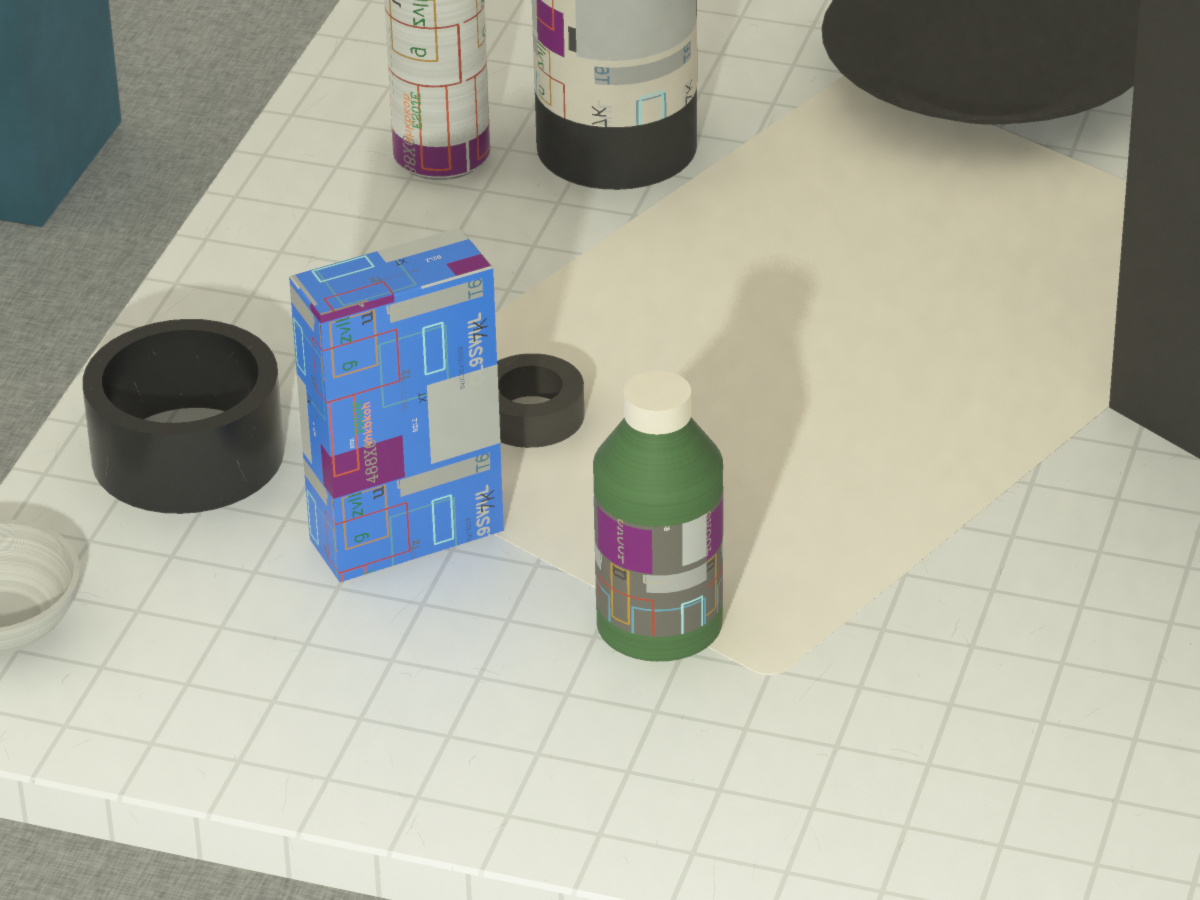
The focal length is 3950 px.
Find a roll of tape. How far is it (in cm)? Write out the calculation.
Pixel: (191, 449)
Opposite edges: (87, 424), (280, 408)
Size in the image = √((280 − 87)² + (424 − 408)²) = 194 px
Real size ≈ 9.3 cm
Distance from the camera = focal length × real size ÷ size in the image = 3950 × 9.3 ÷ 194 = 189.4 cm
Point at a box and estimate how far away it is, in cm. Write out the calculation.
Pixel: (398, 402)
Opposite edges: (300, 412), (498, 397)
Size in the image = √((498 − 300)² + (412 − 397)²) = 199 px
Real size ≈ 9.2 cm
Distance from the camera = focal length × real size ÷ size in the image = 3950 × 9.2 ÷ 199 = 182.6 cm
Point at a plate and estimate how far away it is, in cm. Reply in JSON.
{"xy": [986, 55], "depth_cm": 221.6}
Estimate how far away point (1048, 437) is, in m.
1.942
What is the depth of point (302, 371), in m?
1.817
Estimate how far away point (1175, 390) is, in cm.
191.7
